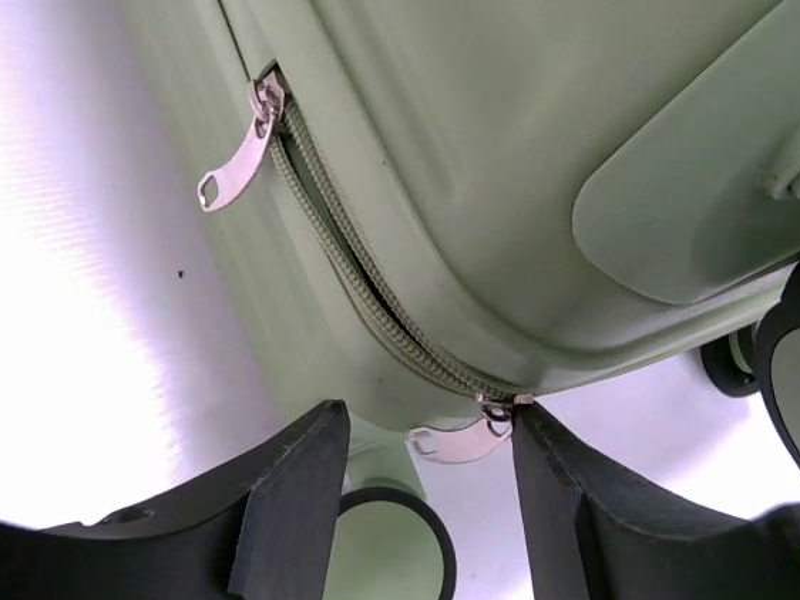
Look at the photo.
What is the projected distance from the fingertips to the zipper located at (278, 134) along the approach direction? Roughly is fine.
~0.06m
Estimate depth: the caster located at (392, 575). Roughly is fine.
~0.20m
How far left or right of the fingertips is the caster located at (392, 575)? Roughly is fine.
left 0.01m
